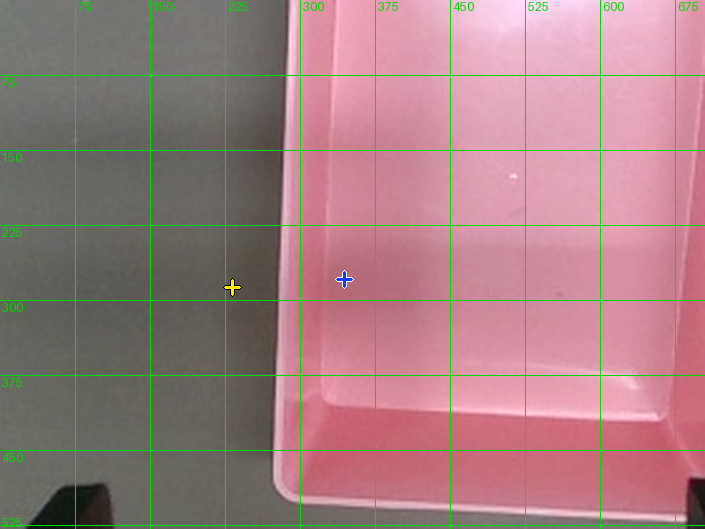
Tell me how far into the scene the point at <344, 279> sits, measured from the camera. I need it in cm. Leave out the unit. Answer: 60.2
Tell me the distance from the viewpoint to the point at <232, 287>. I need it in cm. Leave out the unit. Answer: 60.9
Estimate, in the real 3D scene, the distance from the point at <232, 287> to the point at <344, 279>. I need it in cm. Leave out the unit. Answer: 6.9
